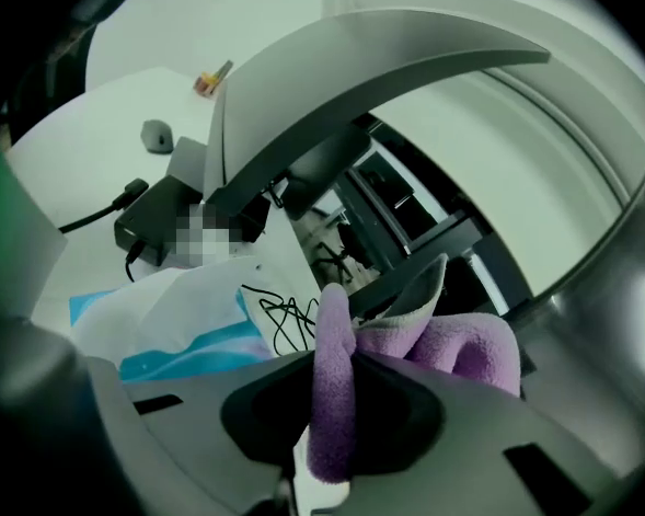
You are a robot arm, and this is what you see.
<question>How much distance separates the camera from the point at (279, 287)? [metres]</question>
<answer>0.257</answer>
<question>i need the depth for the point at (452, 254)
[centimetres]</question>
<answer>42.2</answer>
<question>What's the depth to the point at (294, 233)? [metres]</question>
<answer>0.384</answer>
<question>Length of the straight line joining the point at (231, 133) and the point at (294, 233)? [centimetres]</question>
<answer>28.0</answer>
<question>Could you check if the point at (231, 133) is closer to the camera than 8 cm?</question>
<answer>no</answer>
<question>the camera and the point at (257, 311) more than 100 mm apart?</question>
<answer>yes</answer>
